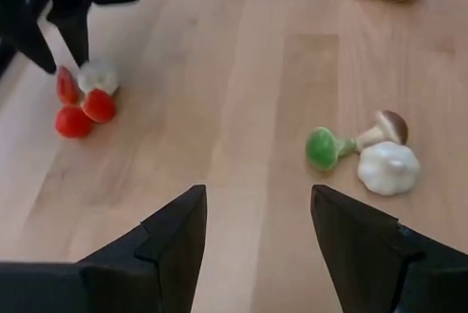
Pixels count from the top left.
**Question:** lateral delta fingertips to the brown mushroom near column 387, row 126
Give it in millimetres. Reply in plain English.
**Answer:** It's 95 mm to the right.

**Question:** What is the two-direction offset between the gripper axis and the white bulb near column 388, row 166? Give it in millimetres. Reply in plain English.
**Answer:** Move 88 mm to the right and 20 mm down.

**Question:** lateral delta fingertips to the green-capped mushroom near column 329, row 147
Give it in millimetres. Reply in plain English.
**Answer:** It's 56 mm to the right.

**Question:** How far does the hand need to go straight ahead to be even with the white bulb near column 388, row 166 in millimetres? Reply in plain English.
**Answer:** Something like 81 mm.

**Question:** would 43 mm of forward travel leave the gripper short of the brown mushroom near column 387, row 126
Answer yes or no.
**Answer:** Yes

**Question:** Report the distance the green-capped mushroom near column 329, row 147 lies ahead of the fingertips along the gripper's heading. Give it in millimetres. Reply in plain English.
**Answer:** Roughly 101 mm.

